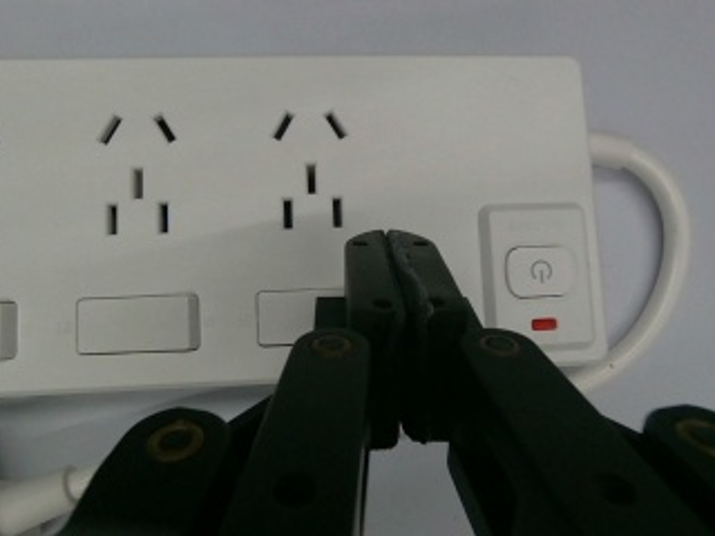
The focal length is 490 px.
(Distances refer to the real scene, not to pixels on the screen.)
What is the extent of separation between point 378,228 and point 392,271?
3.6cm

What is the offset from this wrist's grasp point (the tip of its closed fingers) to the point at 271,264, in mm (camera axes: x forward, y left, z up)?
(9, 30, 8)

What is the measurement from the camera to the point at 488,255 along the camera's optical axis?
0.126 meters

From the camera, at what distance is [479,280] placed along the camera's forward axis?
0.414 feet

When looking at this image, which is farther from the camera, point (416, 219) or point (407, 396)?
point (416, 219)

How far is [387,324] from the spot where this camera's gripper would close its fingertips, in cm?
3.6

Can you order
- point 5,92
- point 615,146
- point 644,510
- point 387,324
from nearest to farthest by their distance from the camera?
1. point 644,510
2. point 387,324
3. point 5,92
4. point 615,146

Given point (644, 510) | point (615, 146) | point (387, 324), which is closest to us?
point (644, 510)

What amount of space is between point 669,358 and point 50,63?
0.198 m

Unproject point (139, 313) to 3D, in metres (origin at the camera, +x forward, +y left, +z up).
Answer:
(0.118, 0.053, -0.011)

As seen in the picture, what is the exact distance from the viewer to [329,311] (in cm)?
9.5

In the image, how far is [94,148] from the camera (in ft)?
0.399

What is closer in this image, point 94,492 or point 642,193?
point 94,492

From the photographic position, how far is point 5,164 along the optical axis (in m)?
0.120

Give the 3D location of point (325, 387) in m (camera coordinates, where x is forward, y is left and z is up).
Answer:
(0.065, 0.004, -0.016)

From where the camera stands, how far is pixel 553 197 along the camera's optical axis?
130mm

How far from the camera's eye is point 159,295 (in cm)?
11.9

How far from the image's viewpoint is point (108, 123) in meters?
0.123

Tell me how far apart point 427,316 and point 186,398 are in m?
0.087

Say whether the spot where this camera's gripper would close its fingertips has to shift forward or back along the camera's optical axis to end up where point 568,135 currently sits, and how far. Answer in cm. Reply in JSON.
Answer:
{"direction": "forward", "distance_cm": 1.8}

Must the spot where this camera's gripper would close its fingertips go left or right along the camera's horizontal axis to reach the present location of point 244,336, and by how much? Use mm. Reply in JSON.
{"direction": "left", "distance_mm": 37}

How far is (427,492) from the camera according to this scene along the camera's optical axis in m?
0.144

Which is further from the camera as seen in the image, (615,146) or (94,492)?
(615,146)

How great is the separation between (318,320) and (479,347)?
1.27 inches

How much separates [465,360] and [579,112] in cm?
9.4

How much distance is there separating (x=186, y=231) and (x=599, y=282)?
0.108 metres

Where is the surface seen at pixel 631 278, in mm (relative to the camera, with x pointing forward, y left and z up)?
(154, -87, -3)
